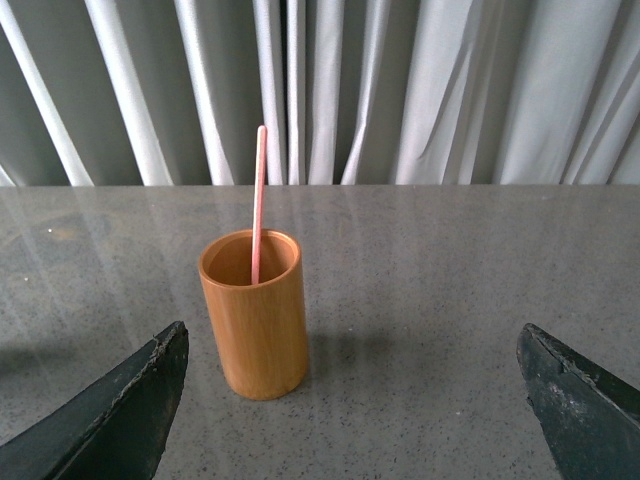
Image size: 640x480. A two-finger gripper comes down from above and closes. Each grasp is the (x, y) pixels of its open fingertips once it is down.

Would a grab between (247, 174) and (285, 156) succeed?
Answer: Yes

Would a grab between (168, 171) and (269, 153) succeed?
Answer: No

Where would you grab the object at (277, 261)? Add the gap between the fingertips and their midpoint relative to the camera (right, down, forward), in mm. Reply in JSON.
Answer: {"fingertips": [[197, 291], [304, 264]], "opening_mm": 90, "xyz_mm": [-55, 28, 329]}

